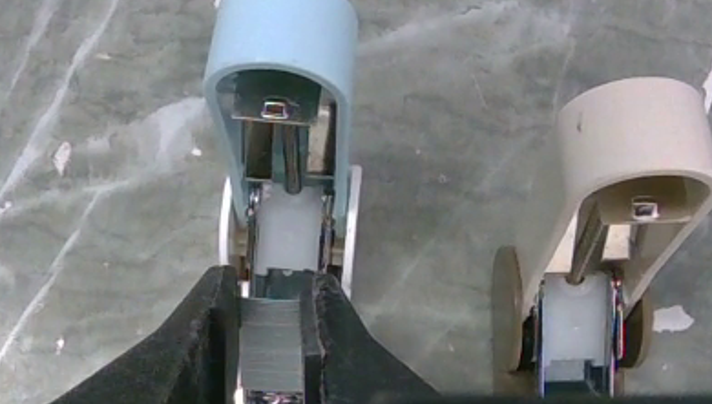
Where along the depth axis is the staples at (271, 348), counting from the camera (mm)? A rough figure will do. 165 mm.
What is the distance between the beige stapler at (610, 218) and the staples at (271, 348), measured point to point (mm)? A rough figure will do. 75 mm.
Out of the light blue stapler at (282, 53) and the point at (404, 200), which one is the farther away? The point at (404, 200).
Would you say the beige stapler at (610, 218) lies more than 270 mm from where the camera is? Nope.
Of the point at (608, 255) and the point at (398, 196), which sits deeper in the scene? The point at (398, 196).
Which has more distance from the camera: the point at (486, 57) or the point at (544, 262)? The point at (486, 57).
